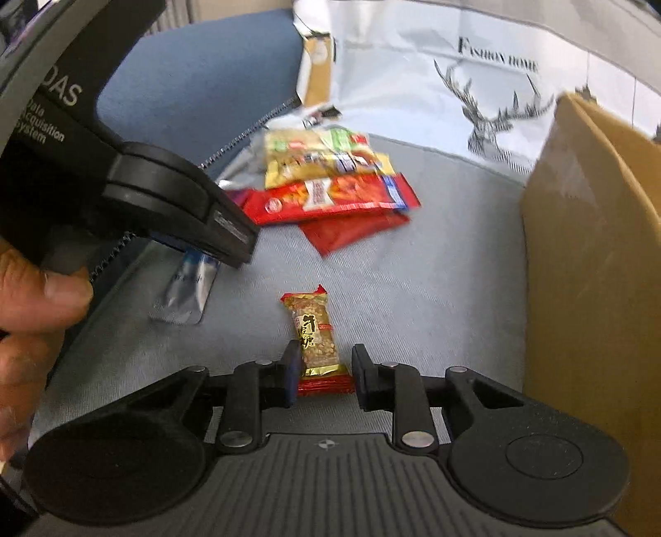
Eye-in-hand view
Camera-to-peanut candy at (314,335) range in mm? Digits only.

149

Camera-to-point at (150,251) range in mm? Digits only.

220

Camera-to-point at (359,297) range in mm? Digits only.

204

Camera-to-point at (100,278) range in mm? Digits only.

178

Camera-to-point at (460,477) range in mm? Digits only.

43

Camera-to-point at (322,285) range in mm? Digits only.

210

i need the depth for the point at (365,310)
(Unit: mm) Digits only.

198

